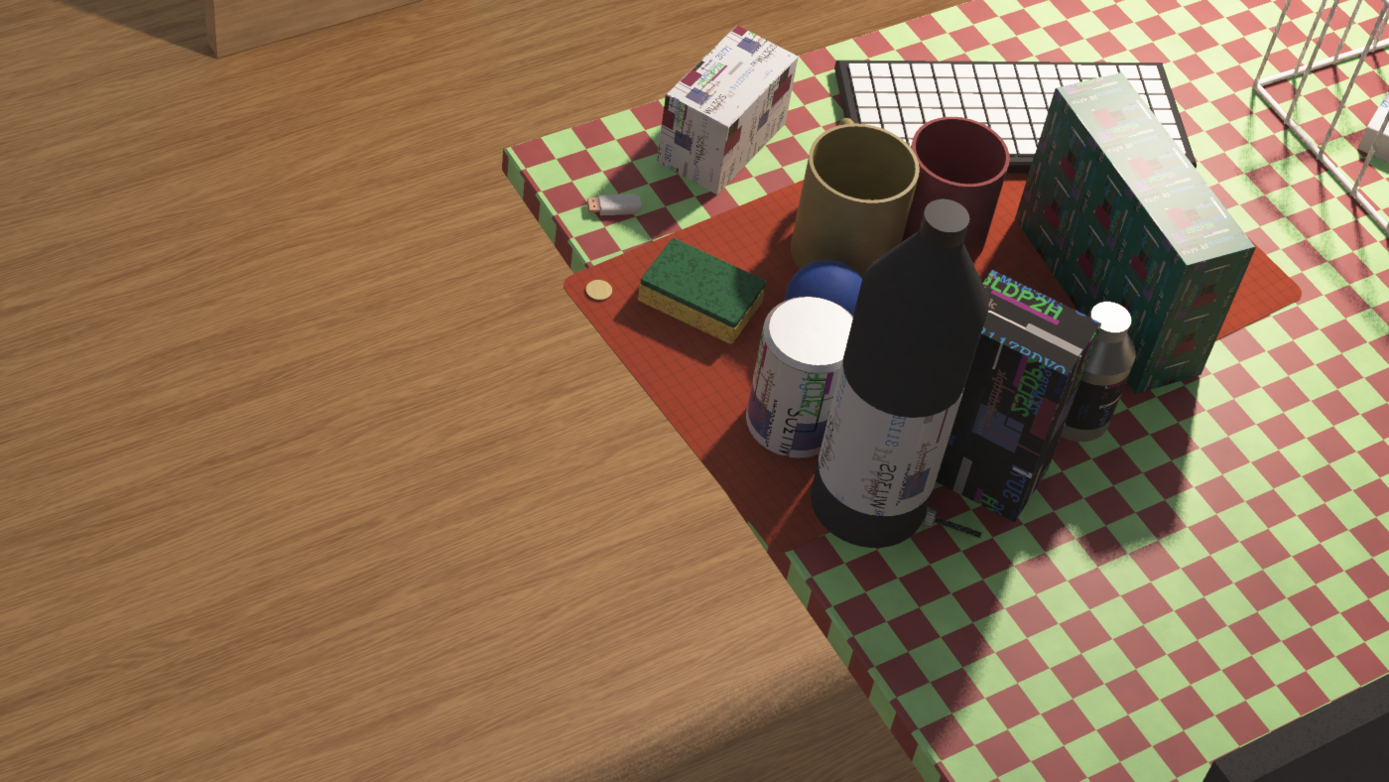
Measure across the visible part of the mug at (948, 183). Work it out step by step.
Actual size ≈ 6.8 cm
Edges: (919, 175), (998, 197)
Apparent size = √((998 - 919)² + (197 - 175)²) = 82 px
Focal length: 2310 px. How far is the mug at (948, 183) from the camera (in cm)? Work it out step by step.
Depth = focal length · actual size / apparent size = 2310 · 6.8 / 82 = 191.6 cm
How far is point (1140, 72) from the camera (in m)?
2.06
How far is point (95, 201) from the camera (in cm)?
308.6
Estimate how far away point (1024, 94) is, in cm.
203.2
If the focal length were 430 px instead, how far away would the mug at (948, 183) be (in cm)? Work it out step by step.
Depth = focal length · actual size / apparent size = 430 · 6.8 / 82 = 35.7 cm
